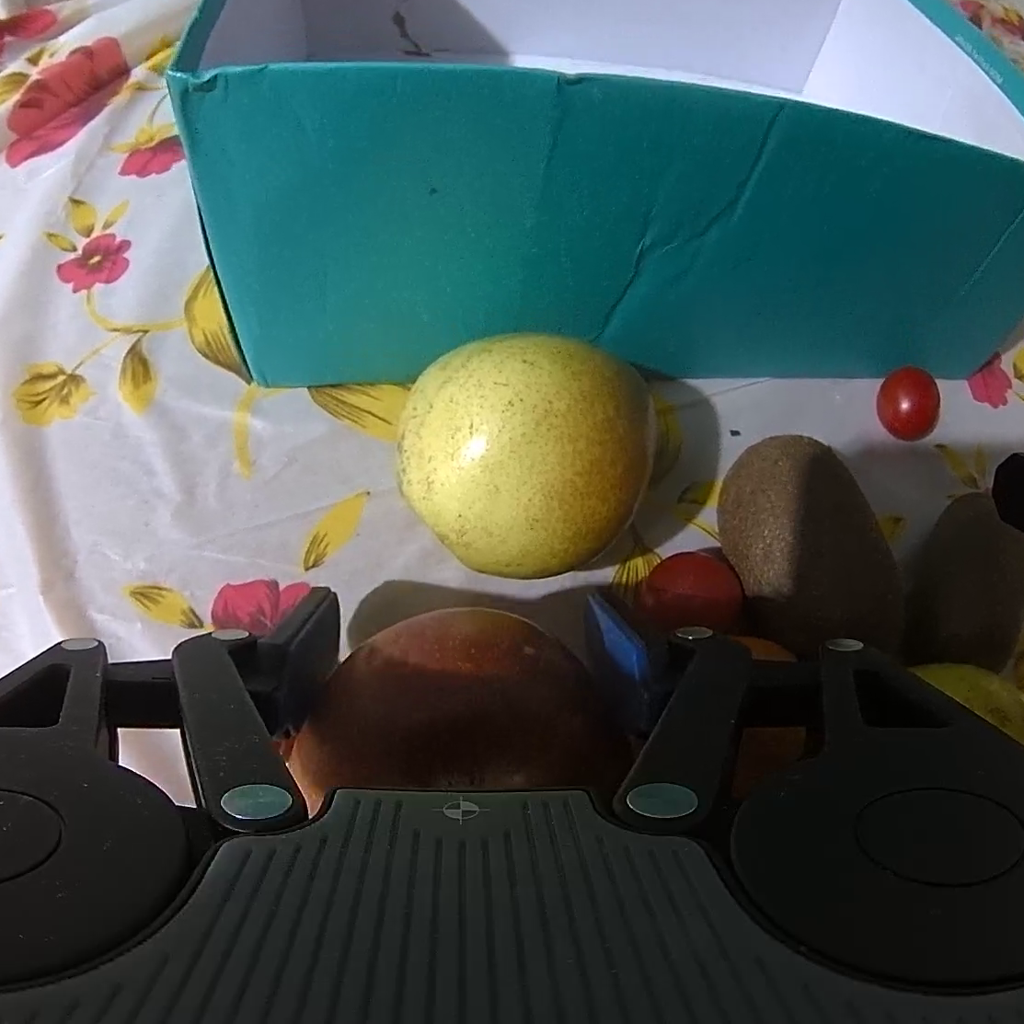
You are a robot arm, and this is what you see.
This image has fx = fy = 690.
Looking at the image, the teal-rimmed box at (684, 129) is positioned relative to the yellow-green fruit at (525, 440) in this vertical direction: up.
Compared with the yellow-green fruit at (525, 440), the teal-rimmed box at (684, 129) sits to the right in the photo.
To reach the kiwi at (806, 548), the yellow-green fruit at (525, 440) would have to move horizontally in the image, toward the right.
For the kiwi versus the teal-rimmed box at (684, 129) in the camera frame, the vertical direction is down.
